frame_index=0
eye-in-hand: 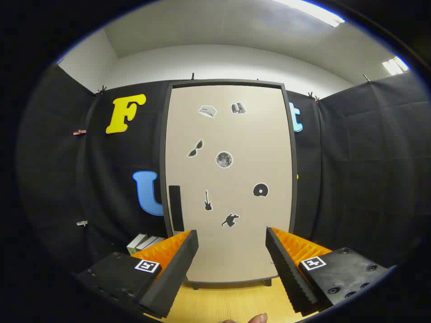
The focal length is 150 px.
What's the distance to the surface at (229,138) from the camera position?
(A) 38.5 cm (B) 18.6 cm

(A)

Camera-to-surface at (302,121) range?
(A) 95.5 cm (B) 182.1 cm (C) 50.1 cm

(A)

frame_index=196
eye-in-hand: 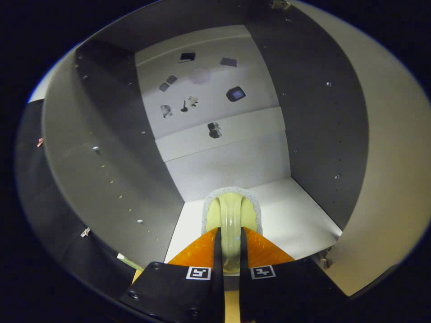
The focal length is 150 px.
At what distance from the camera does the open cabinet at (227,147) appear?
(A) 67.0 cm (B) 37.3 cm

(B)

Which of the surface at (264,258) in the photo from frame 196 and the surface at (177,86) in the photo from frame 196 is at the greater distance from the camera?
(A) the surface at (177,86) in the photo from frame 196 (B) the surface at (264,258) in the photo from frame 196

(A)

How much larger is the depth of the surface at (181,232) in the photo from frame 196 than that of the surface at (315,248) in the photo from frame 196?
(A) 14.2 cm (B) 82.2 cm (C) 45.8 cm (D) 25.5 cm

(A)

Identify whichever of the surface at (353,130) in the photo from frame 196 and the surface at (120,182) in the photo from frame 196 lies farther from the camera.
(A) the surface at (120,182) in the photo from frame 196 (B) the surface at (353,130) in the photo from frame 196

(A)

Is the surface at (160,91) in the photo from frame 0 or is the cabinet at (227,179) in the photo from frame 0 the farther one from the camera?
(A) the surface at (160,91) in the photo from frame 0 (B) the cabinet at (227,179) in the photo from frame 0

(A)

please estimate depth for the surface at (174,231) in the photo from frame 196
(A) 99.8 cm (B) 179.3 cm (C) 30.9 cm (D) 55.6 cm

(C)

